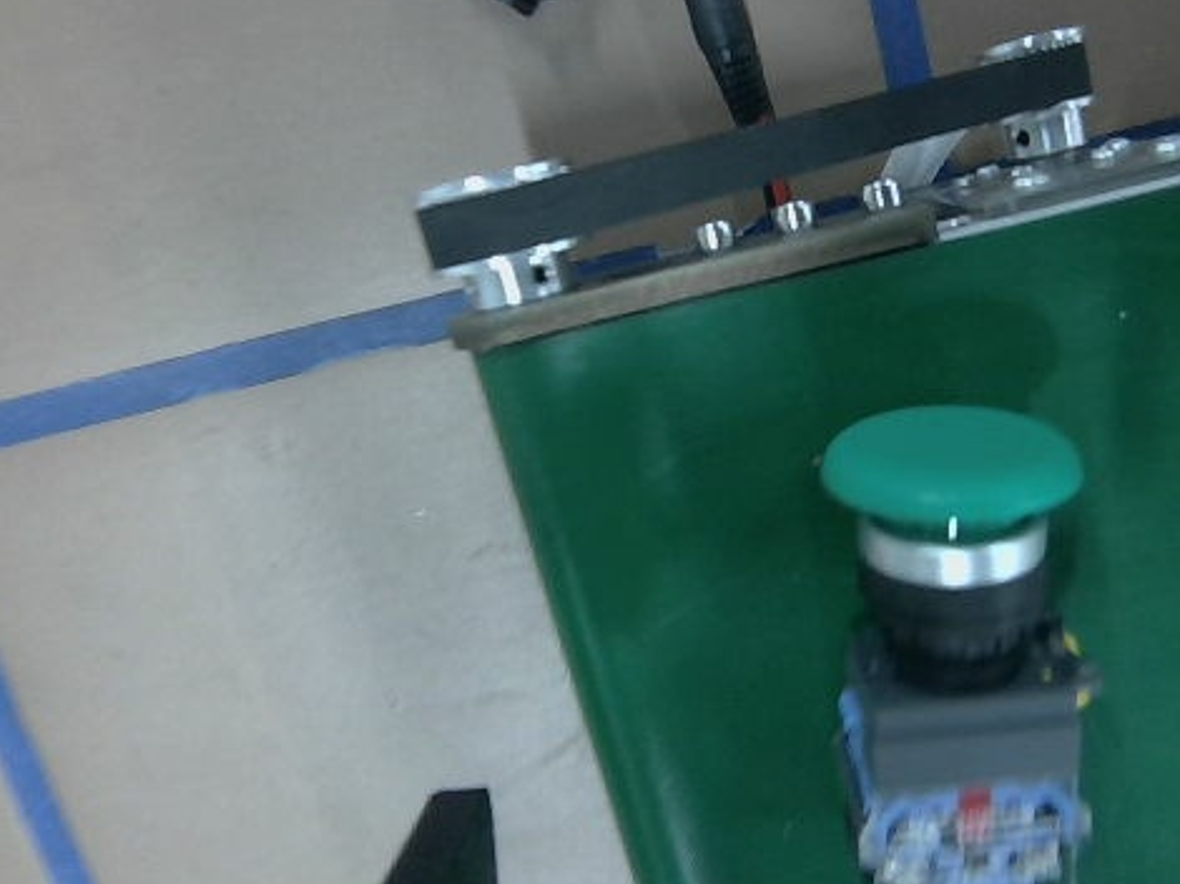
Length of the green button (cm)? Just the number. -> 4.2
What's the camera depth reading for the green button (cm)? Just the number. -> 18.2
